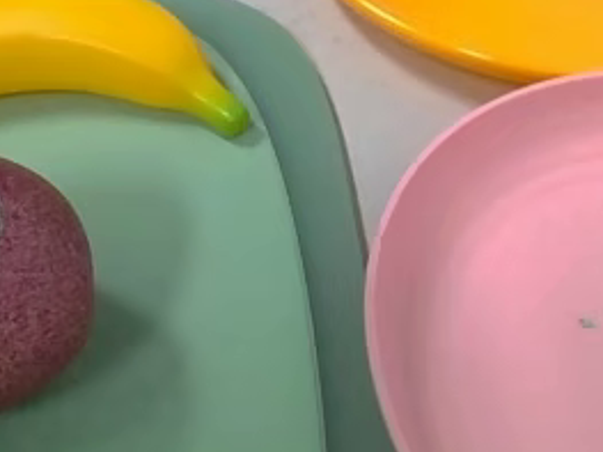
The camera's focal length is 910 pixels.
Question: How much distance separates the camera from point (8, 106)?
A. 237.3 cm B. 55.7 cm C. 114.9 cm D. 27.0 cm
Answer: D

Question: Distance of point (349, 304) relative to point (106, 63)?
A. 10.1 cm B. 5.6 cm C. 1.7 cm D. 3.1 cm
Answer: A

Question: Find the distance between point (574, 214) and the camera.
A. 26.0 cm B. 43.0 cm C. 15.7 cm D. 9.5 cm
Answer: A

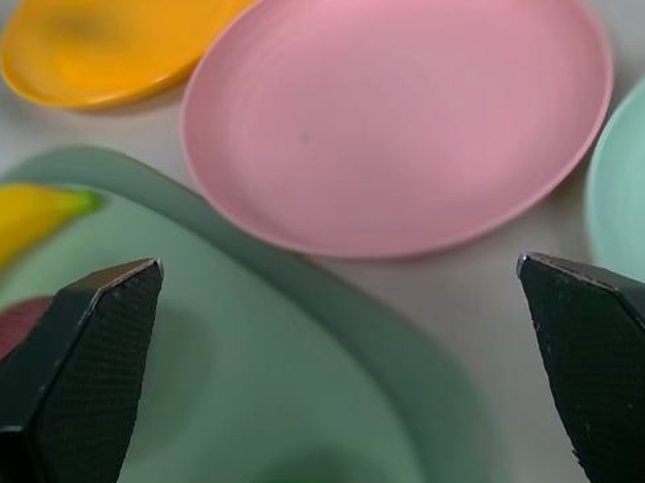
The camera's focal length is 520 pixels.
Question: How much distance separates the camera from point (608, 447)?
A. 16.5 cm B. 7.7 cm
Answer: B

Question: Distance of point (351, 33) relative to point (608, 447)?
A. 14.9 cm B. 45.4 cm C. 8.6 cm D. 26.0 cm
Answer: D

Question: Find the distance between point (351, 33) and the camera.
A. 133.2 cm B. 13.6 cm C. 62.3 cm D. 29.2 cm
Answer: D

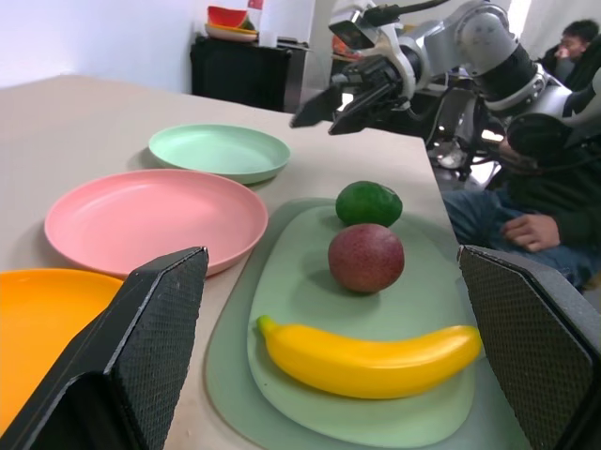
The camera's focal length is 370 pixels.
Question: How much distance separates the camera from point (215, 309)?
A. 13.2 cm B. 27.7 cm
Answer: B

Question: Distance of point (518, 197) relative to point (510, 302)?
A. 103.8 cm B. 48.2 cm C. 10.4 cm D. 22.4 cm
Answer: A

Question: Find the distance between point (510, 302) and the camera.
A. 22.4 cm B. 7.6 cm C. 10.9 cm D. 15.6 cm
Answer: B

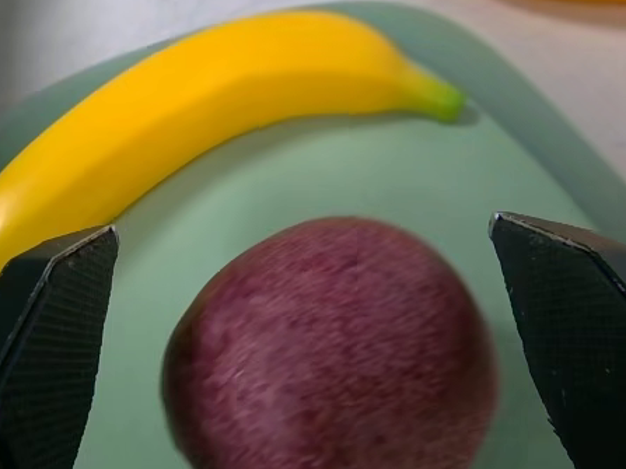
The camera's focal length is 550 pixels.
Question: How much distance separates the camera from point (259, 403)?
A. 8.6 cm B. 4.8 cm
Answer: A

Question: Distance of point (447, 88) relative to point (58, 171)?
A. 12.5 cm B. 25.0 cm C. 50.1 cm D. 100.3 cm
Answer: A

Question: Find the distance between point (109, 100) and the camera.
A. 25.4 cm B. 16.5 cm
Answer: B

